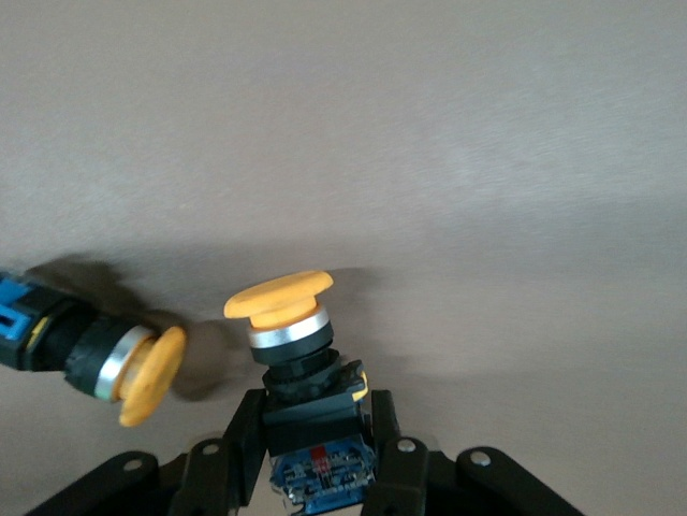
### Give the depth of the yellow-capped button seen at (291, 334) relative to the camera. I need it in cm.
13.3

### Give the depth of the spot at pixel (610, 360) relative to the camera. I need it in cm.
17.2

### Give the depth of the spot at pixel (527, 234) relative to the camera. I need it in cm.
16.8

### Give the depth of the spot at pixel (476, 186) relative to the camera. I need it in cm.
16.7

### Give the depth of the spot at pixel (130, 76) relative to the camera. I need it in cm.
16.4

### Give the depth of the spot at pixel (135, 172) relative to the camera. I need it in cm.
16.7

